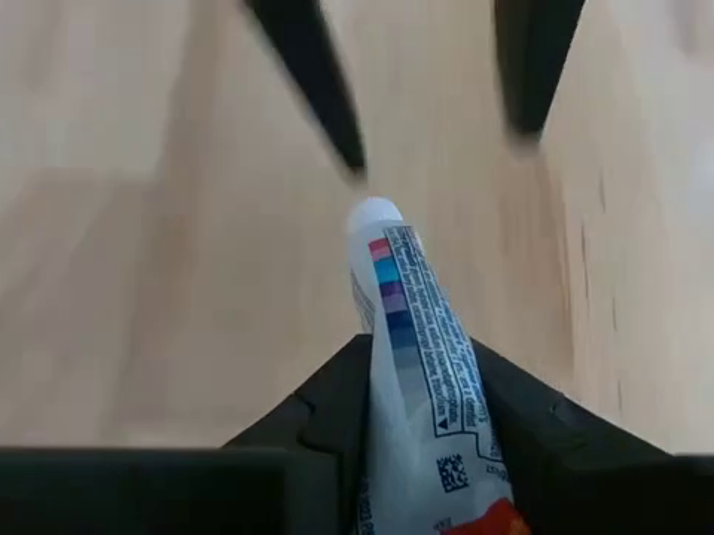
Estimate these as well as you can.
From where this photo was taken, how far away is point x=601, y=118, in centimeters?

Roughly 19.1 cm from the viewpoint.

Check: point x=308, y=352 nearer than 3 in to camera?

nope

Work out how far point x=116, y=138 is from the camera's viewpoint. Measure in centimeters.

17.0 cm.

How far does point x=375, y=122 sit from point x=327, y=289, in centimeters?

6.8 cm

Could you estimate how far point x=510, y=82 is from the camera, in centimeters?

Looks like 9.7 cm.

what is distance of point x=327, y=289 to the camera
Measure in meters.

Looks like 0.156 m.

